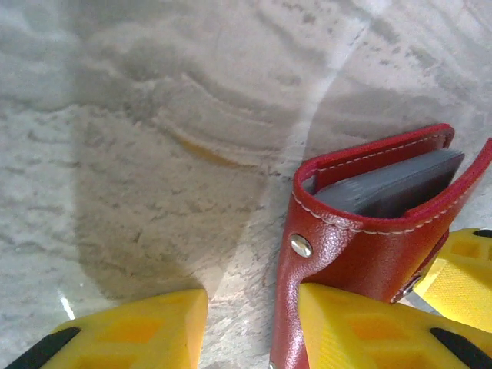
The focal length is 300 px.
Relative to my fingers, the credit cards seen at 392,191 are on my right.
Ignoring sideways offset, the credit cards seen at 392,191 are ahead of the fingertips along the gripper's axis by 0.5cm.
Looking through the wrist camera, the vertical separation between the gripper's forward line and the credit cards seen at 392,191 is 3.4cm up.
